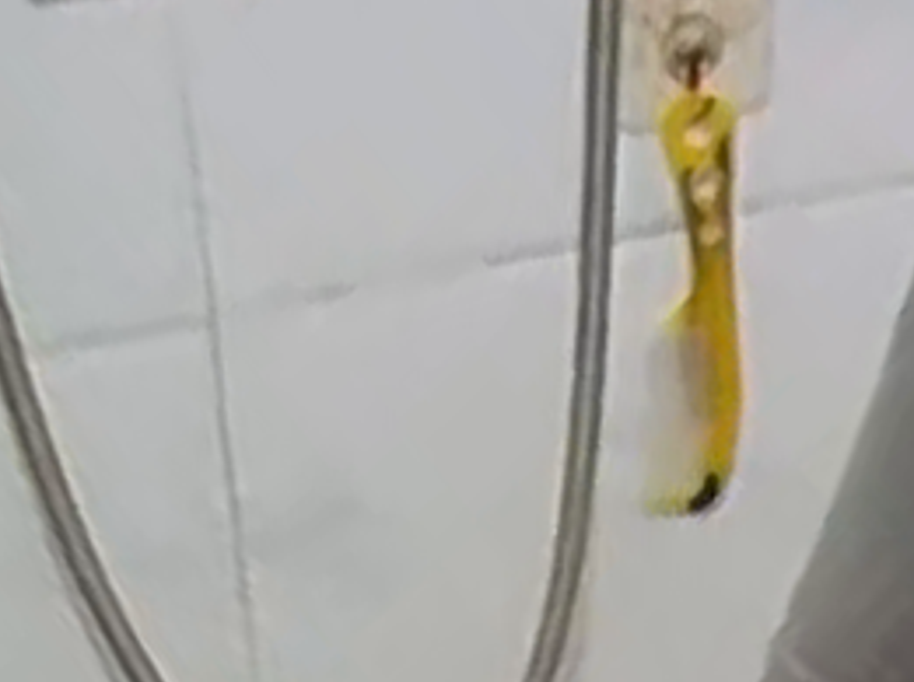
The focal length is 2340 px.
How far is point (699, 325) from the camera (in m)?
1.032
